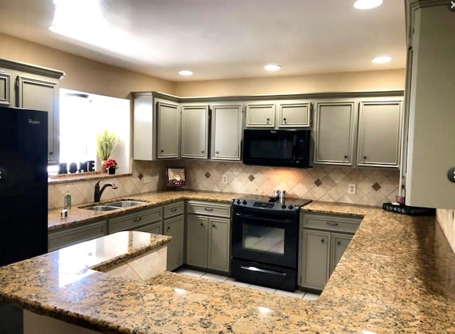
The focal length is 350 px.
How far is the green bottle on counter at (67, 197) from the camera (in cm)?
344.1
